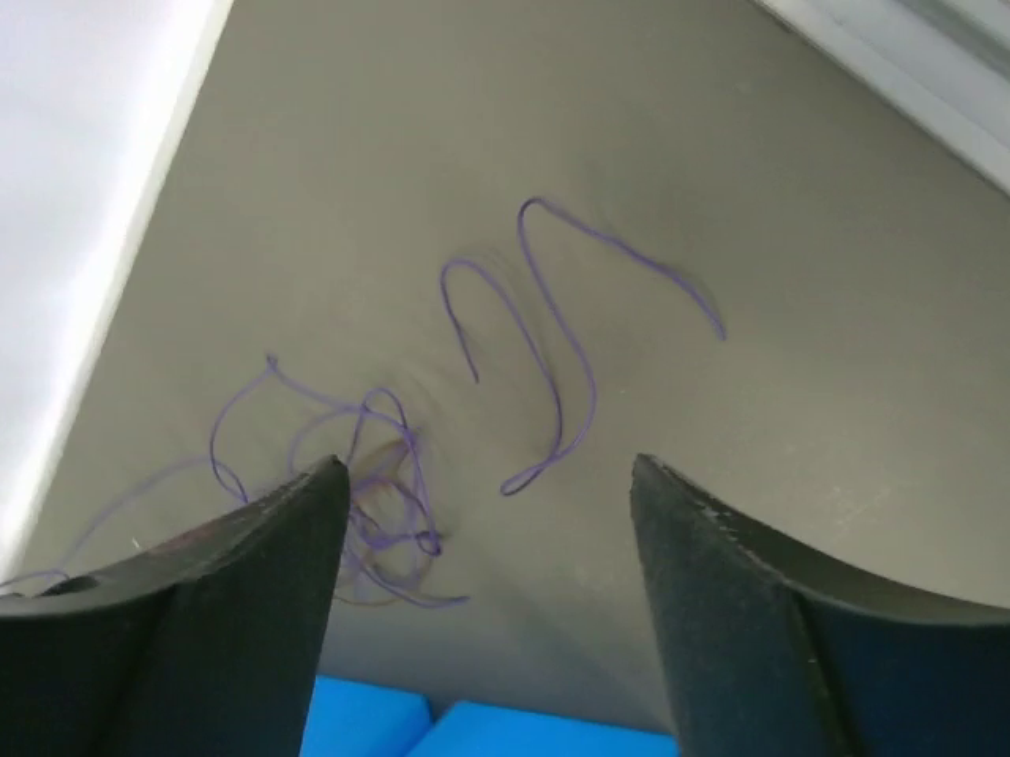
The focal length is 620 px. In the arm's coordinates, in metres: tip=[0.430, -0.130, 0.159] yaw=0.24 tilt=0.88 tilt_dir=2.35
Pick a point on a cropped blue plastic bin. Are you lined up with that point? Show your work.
Cropped blue plastic bin: at (471, 729)
Where the gripper would land if lowered straight down: (663, 391)
Gap right in the picture ≈ -0.090 m
Gap up in the picture ≈ -0.191 m
Picture right, in the arm's axes = (cos(yaw), sin(yaw)) = (cos(0.24), sin(0.24)) = (0.971, 0.238)
Picture up, in the arm's axes = (-sin(yaw), cos(yaw)) = (-0.238, 0.971)
Move = gap right × picture right + gap up × picture up = -0.090 × (0.971, 0.238) + (-0.191) × (-0.238, 0.971) = (-0.042, -0.207) m
Target = tip + move = (0.430, -0.130) + (-0.042, -0.207) = (0.388, -0.337) m
Length of the move = √((-0.042)² + (-0.207)²) = 0.211 m
Lined up (within 0.02 m)? 0.211 ≥ 0.02, so no
